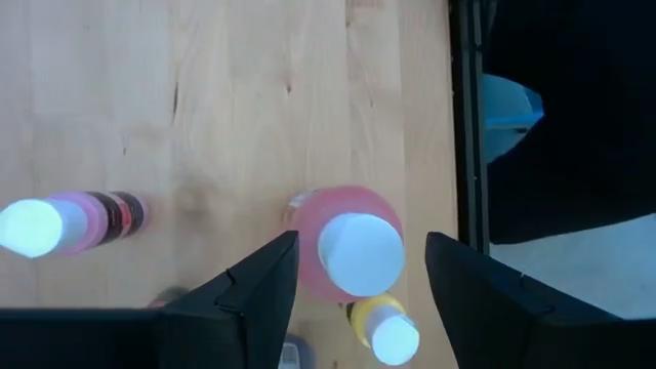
Q1. Seen from the camera, does reaching the small yellow bottle at (385,329) from its right put the hand between the pink paint bottle at (59,224) and the small yellow bottle at (385,329)?
A1. No

Q2. Suppose someone nudged the pink paint bottle at (59,224) closer to the gripper. In the camera's view, would it shift left or right?
A2. Right

